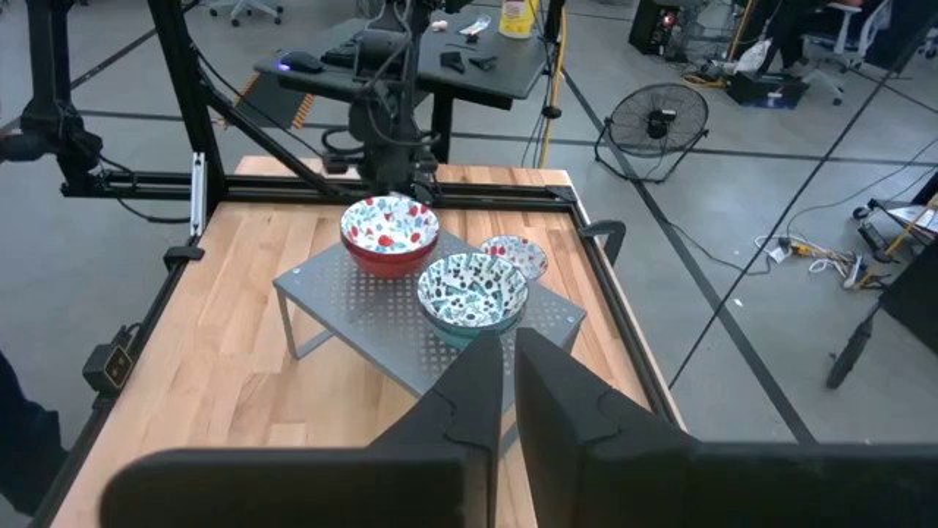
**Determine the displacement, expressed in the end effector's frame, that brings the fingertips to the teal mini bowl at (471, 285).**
Left 0.005m / down 0.138m / forward 0.366m

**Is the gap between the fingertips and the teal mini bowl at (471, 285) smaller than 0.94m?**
Yep

